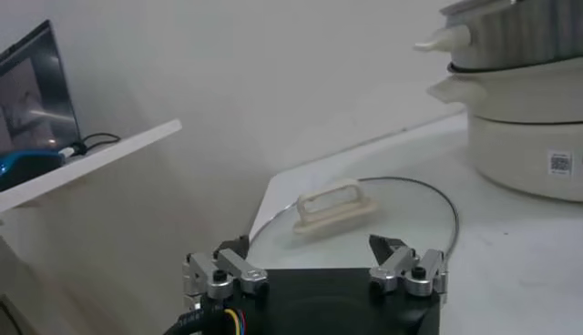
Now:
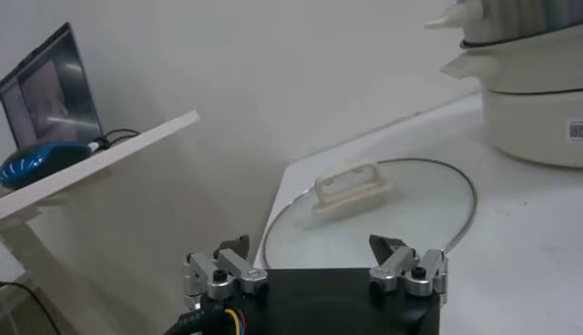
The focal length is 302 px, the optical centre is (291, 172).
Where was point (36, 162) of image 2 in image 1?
[1, 171]
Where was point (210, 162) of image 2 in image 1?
[194, 170]
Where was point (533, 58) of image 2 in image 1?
[518, 89]
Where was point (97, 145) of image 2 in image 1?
[72, 150]
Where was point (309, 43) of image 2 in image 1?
[299, 54]
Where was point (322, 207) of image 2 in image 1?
[303, 225]
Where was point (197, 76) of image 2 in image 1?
[183, 81]
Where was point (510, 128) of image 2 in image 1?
[494, 155]
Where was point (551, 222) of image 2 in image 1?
[532, 255]
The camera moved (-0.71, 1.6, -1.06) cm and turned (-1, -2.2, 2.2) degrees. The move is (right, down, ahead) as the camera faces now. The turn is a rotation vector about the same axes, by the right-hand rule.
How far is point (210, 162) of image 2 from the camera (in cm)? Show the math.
Match in image 1: (194, 170)
Lens distortion: small
With the camera's turn undone = (194, 170) rotated by (1, 2.2, -2.2) degrees = (207, 168)
Disparity in y = 168 − 162 = 6 px, too small to triangulate
Estimated depth ≈ 78.5 cm
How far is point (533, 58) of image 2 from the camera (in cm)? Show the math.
Match in image 1: (518, 89)
Lens distortion: small
With the camera's turn undone = (518, 89) rotated by (1, 2.2, -2.2) degrees = (534, 71)
Disparity in y = 71 − 58 = 13 px
Pixels from centre = 71 − 172 = -101 px
Depth = (focal length × move down − pixels from centre × move ahead) / disparity = (302 × 1.6 − (-101) × (-1.06)) / 13 = (483.2 − 107.06) / 13 = 376.14 / 13 = 28.9 cm
